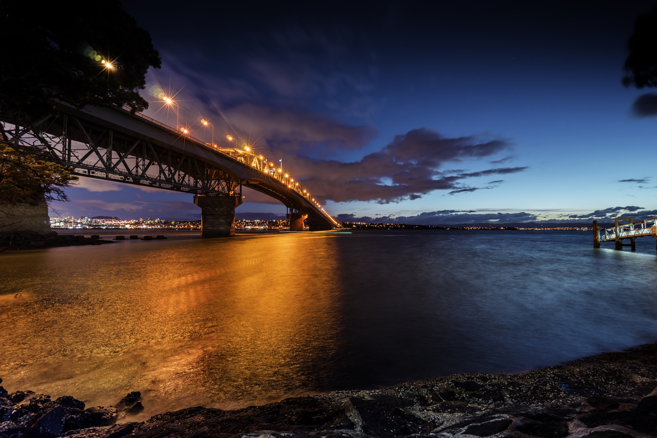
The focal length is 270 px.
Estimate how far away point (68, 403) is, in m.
3.48
